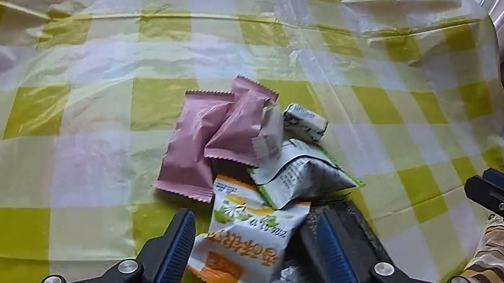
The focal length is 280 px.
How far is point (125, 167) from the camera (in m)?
0.166
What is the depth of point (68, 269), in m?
0.118
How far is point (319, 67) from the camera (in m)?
0.288
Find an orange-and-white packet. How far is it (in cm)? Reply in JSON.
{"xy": [238, 256], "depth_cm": 12.8}
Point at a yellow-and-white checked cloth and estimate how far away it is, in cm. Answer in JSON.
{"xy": [63, 20], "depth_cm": 22.0}
